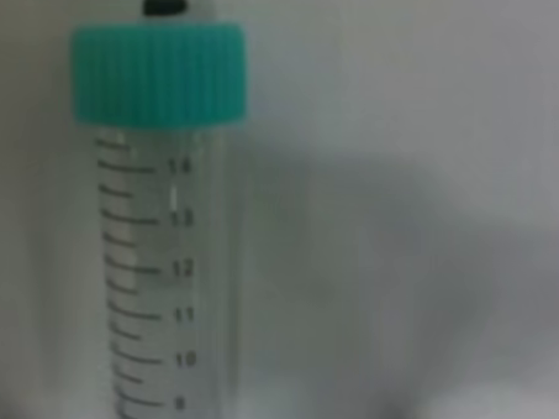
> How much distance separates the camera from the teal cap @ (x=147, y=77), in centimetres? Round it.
9 cm
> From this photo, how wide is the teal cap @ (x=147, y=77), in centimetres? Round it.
1 cm
